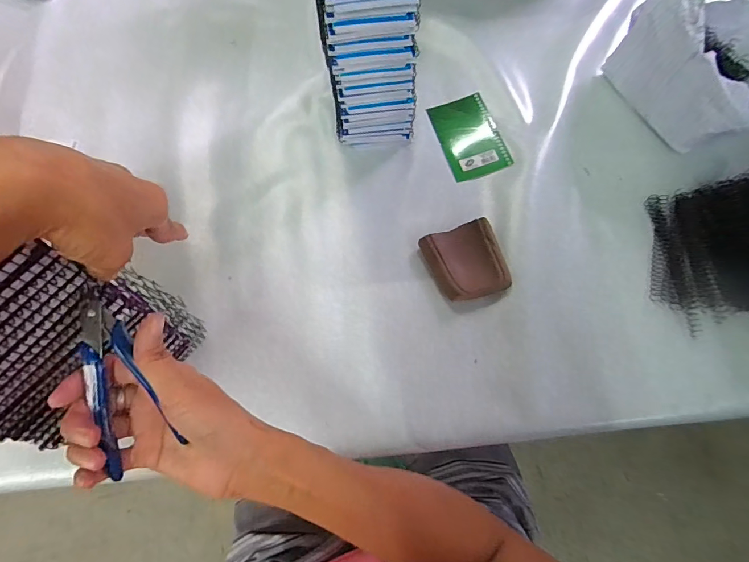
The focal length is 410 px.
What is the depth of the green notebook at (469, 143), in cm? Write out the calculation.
Opposite edges: (453, 100), (485, 176)
Actual size ≈ 11.4 cm
Size in the image = sqrt((485 - 453)^2 + (176 - 100)^2) = 82 px
Distance from the camera = focal length * actual size / size in the image = 410 * 11.4 / 82 = 57.0 cm
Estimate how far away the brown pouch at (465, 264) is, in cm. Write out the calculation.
Opposite edges: (455, 227), (484, 298)
Actual size ≈ 9.1 cm
Size in the image = sqrt((484 - 455)^2 + (298 - 227)^2) = 77 px
Distance from the camera = focal length * actual size / size in the image = 410 * 9.1 / 77 = 48.5 cm
